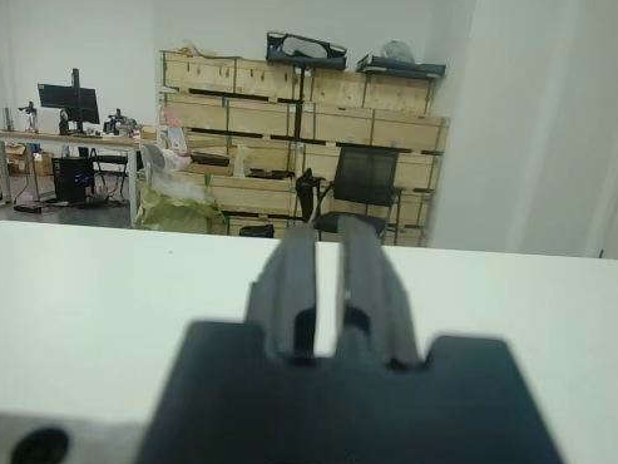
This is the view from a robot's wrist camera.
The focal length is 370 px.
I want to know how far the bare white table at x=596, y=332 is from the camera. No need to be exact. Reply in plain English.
The distance from the camera to the bare white table at x=596, y=332 is 0.4 metres.
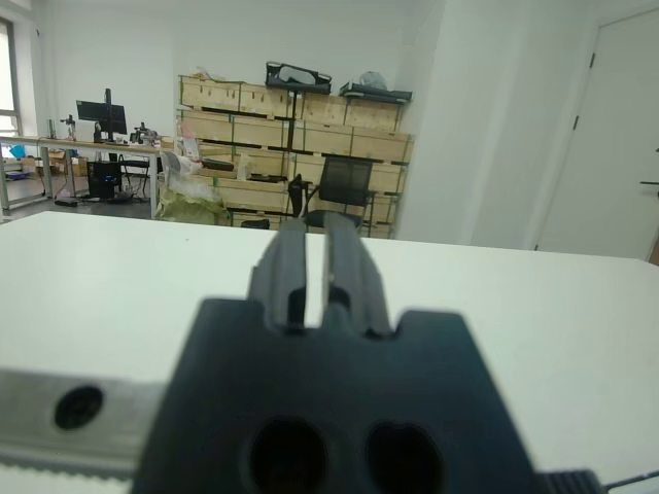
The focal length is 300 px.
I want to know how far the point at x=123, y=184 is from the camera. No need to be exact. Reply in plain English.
The distance from the camera to the point at x=123, y=184 is 3.6 metres.
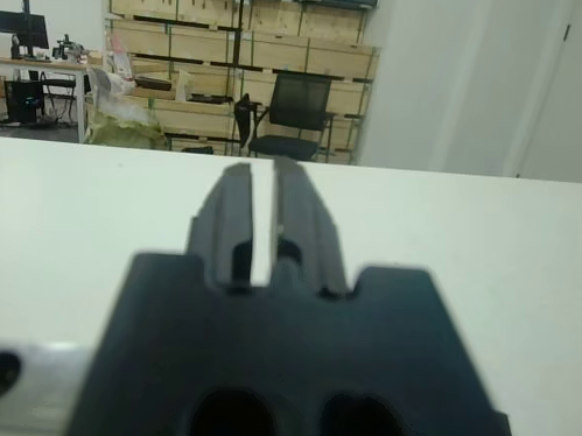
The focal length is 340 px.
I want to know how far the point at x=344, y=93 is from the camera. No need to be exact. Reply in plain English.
The distance from the camera to the point at x=344, y=93 is 2.7 metres.
